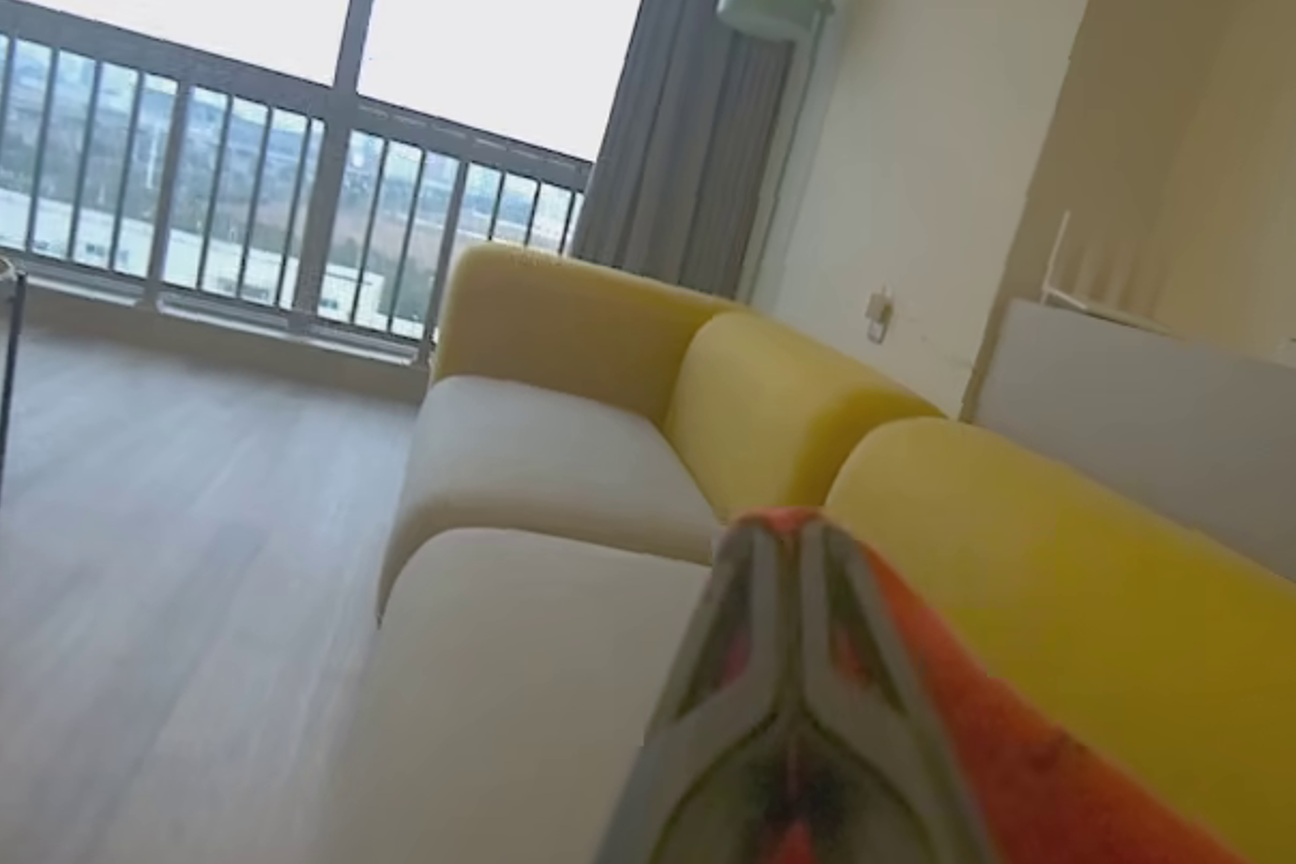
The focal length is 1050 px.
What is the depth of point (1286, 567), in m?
1.14
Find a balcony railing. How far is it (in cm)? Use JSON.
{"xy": [174, 170], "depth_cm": 309.7}
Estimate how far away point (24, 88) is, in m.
2.95
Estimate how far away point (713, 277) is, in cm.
345.5
